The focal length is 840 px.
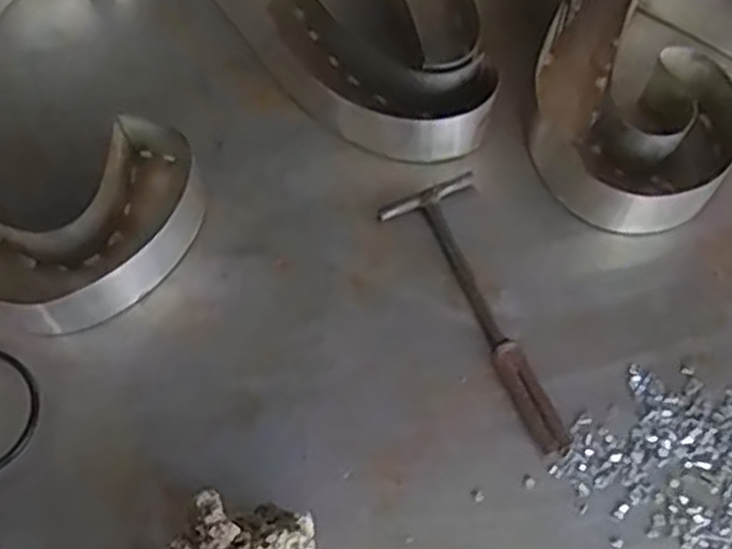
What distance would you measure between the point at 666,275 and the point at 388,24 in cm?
30.3

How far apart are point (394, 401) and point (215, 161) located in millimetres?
249

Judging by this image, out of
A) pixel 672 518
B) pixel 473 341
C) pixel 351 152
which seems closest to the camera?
pixel 672 518

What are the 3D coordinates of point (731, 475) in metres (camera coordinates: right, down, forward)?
(0.244, 0.136, 0.566)

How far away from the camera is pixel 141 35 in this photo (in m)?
0.742

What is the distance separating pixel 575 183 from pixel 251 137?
260 millimetres

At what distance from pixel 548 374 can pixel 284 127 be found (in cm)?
29.2

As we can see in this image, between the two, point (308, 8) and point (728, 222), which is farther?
point (308, 8)

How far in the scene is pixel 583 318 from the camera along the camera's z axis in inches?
24.36

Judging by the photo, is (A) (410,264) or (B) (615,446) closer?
(B) (615,446)

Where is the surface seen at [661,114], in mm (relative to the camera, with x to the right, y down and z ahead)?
(235, -127, 701)

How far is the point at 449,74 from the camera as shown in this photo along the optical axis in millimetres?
671

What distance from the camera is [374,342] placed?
61.3cm

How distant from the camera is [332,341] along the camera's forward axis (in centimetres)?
61.5

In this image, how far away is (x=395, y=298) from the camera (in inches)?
24.79

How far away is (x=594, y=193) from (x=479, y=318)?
13.5 cm

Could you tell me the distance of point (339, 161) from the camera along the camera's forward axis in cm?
68.3

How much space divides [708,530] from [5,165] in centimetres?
60.1

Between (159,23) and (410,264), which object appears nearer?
(410,264)

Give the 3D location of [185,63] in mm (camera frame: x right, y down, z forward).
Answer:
(-154, -178, 726)

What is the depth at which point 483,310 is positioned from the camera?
621 millimetres

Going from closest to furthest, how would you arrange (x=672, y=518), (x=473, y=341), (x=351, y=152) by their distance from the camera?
(x=672, y=518) → (x=473, y=341) → (x=351, y=152)

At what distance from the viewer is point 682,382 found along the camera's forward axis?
59.7cm
